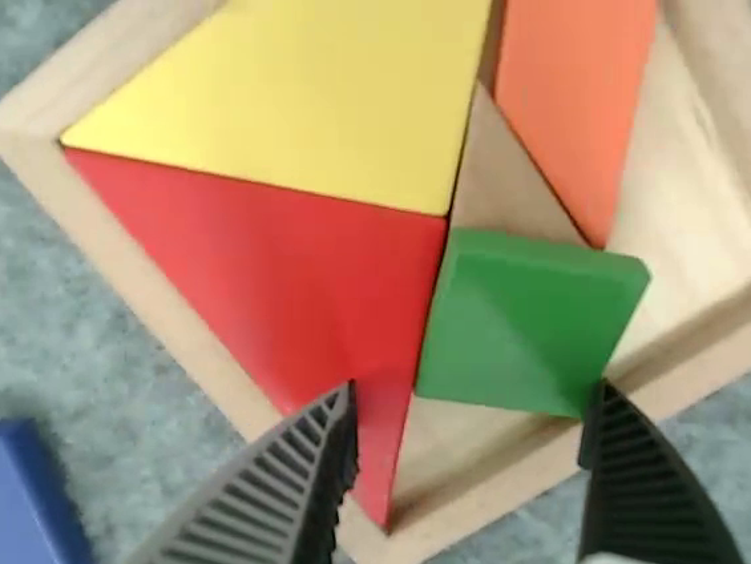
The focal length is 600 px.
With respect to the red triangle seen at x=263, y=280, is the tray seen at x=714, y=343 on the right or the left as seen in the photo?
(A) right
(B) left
A
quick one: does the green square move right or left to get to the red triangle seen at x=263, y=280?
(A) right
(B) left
B
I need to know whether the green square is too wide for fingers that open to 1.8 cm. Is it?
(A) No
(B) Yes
B
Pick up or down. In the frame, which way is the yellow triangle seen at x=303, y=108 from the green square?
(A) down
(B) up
B
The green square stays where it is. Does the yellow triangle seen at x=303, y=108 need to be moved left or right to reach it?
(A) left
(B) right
B
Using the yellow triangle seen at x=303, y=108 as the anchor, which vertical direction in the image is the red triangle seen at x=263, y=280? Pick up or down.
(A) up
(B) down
B
